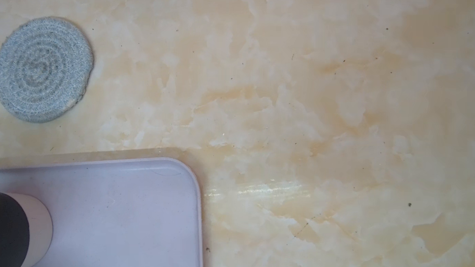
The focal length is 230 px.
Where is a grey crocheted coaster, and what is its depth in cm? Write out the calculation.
Position in the image: (43, 67)
Opposite edges: (25, 120), (59, 18)
Size in the image = sqrt((59 - 25)^2 + (120 - 18)^2) = 108 px
True size ≈ 10.6 cm
Depth = focal length * true size / size in the image = 230 * 10.6 / 108 = 22.6 cm
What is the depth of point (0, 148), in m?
0.243
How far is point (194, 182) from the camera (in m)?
0.211
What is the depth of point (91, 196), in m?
0.226
